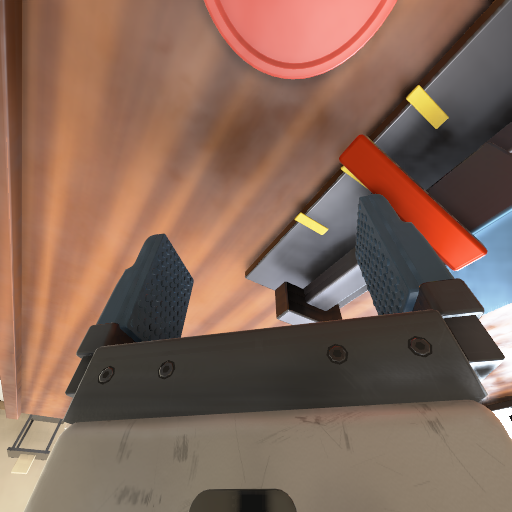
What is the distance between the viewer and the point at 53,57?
14.6 cm

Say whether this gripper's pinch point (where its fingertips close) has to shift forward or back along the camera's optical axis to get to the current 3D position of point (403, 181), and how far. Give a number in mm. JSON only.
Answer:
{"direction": "back", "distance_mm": 27}

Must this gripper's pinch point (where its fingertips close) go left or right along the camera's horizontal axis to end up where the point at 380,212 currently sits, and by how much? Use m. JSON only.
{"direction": "right", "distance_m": 0.045}

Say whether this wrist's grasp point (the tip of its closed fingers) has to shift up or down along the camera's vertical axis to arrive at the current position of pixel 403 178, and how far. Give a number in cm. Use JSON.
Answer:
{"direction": "up", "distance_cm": 2.6}

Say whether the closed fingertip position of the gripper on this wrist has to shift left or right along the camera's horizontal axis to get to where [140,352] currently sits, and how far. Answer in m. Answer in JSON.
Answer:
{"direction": "left", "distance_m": 0.037}

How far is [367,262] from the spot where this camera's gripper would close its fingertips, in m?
0.050

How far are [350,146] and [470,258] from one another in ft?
0.218

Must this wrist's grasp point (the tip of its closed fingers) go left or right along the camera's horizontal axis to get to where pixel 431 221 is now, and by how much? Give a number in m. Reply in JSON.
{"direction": "right", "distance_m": 0.068}

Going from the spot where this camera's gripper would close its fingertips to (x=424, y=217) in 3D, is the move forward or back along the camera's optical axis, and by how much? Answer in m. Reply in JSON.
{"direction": "back", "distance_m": 0.027}

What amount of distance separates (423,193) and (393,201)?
0.011 meters

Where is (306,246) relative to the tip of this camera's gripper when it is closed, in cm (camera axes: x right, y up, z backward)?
(4.1, 0.3, -9.4)

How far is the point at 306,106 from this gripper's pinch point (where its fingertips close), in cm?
9.9

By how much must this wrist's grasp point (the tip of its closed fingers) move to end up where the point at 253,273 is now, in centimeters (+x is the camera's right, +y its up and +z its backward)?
(-0.7, -2.3, -11.9)

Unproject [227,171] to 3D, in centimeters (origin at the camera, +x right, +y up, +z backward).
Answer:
(-2.2, 6.4, -19.3)

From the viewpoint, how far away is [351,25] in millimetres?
128

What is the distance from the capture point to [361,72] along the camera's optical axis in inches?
5.88

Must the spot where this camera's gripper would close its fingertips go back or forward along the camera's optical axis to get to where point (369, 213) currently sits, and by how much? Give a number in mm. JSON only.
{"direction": "back", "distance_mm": 30}

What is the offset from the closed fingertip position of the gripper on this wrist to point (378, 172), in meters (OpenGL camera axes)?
(0.048, 0.030, 0.023)

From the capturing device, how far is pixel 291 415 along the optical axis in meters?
0.052
